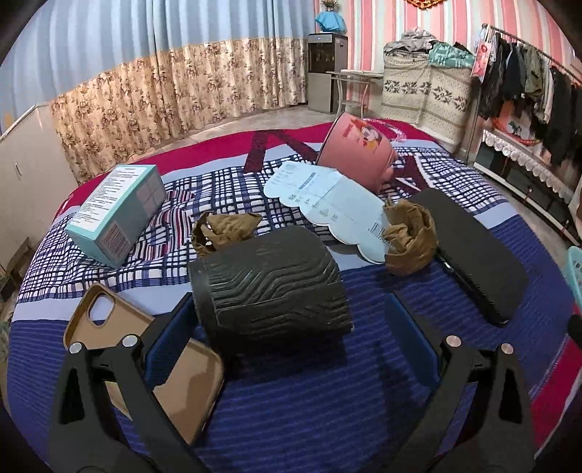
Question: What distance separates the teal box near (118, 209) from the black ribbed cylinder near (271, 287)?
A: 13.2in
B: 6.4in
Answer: B

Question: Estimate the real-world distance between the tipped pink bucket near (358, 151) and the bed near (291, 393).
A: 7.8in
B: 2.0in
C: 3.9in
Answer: A

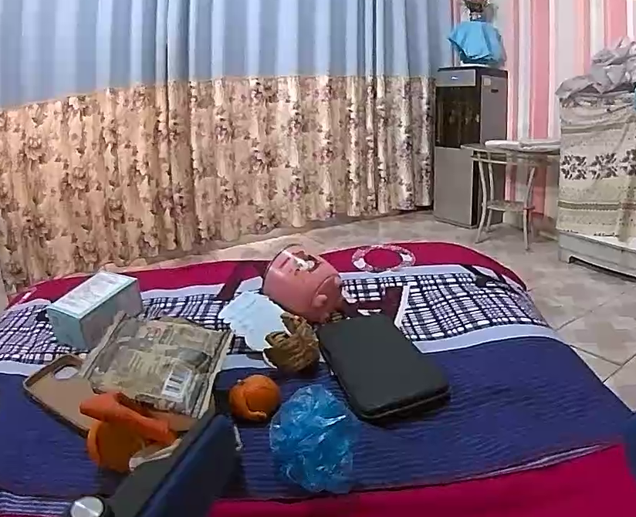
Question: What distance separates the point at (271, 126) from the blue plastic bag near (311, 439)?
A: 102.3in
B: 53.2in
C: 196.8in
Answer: A

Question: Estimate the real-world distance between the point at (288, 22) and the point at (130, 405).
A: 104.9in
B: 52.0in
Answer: A

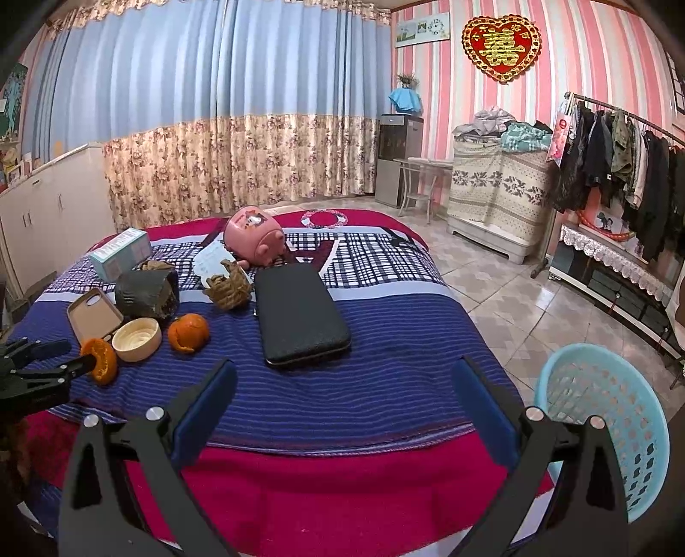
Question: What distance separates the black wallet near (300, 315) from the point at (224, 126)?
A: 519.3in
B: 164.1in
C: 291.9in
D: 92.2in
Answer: D

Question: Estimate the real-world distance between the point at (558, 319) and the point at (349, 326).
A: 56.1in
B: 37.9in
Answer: A

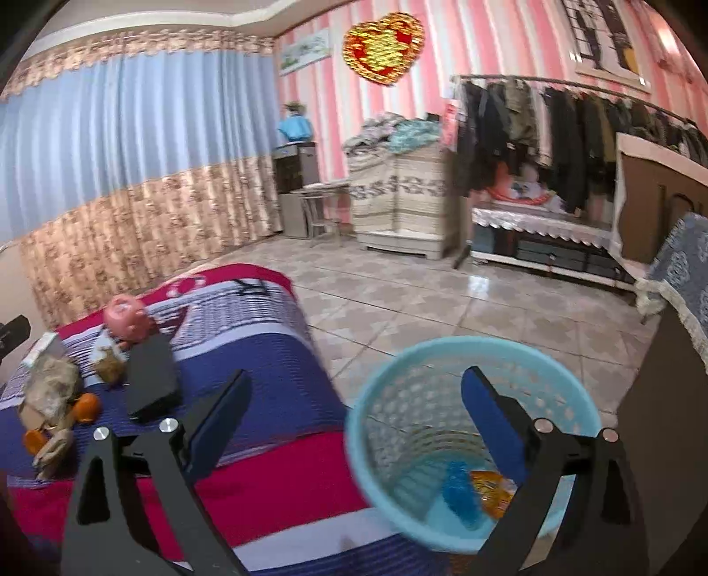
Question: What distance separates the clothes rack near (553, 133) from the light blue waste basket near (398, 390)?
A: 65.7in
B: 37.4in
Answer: A

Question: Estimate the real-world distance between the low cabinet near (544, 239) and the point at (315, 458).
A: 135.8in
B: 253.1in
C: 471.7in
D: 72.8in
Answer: D

